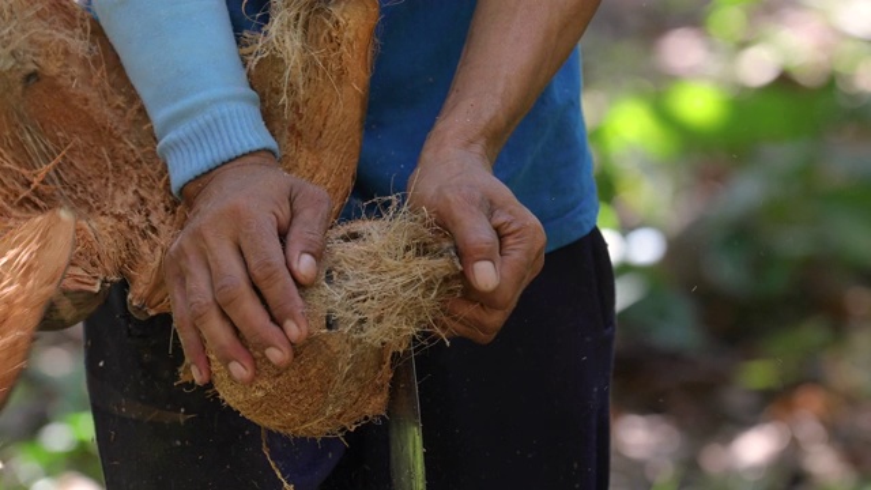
Guess the length of the coconut husk at (x=353, y=327). (in feet) Leave out the unit. 0.6
What's the range from the camera to the coconut husk at (x=353, y=327) in feet? Leave out the unit. 4.1
